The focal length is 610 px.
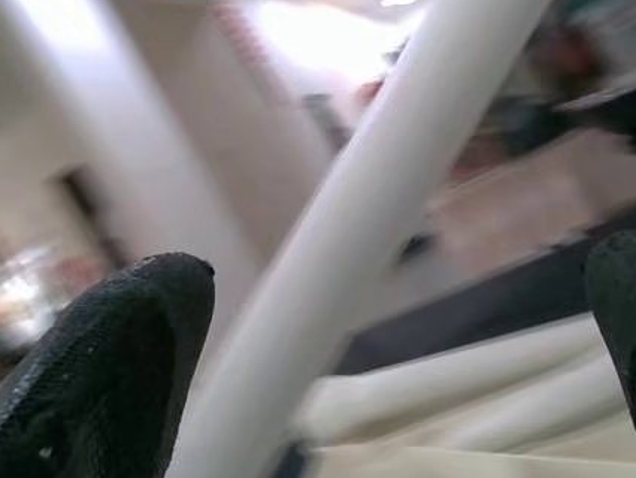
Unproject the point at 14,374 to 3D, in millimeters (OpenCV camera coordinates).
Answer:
(-32, 14, 67)

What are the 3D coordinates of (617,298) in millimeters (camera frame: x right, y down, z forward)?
(44, 9, 87)

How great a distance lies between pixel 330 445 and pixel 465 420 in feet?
0.361

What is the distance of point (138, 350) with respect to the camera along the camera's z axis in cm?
7.5

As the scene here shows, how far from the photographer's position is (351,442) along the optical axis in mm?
460

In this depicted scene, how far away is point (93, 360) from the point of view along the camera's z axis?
69 millimetres

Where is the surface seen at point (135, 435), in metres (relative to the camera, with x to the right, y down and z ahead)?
(-0.021, 0.023, 0.075)

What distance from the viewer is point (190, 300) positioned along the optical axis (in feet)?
0.298

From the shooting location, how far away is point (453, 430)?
0.410 m

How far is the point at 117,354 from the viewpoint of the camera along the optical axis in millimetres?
71

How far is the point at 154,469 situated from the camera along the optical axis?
0.080 meters

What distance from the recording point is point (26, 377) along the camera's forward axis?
2.57 inches

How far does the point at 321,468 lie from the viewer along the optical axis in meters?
0.468
